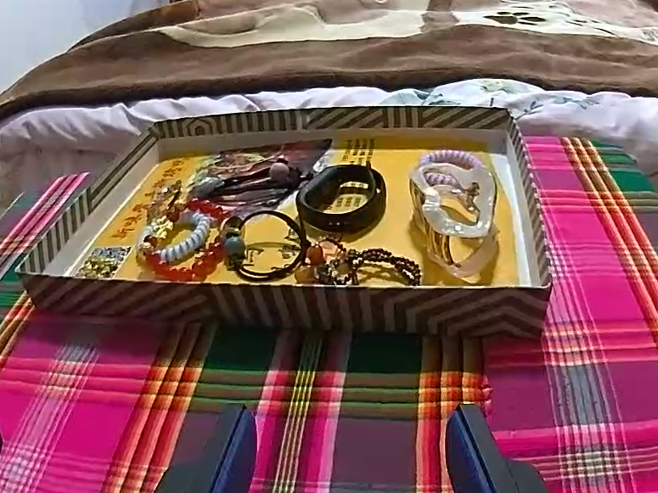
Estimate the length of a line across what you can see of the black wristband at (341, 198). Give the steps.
Real span ~ 6.0 cm
Edge pixels: (295, 198), (385, 198)
Span in pixels = 385 - 295 = 90 px
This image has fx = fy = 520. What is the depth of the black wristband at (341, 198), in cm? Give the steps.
Depth = focal length * real span / span in pixels = 520 * 6.0 / 90 = 34.7 cm
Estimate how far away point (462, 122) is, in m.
0.415
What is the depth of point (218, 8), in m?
1.062
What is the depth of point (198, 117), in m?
0.453
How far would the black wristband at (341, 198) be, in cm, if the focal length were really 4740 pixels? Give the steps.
Depth = focal length * real span / span in pixels = 4740 * 6.0 / 90 = 316.0 cm
